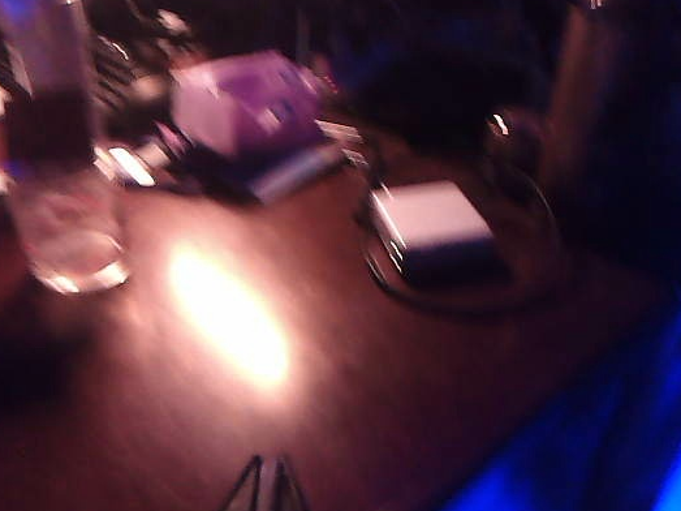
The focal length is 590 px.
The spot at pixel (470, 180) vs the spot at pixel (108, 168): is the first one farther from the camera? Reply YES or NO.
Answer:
YES
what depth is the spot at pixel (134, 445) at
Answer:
13.2 inches
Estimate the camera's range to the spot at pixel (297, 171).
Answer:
23.6 inches
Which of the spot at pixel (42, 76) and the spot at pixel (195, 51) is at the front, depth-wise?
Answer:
the spot at pixel (42, 76)
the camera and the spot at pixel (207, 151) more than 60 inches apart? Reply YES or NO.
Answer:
NO
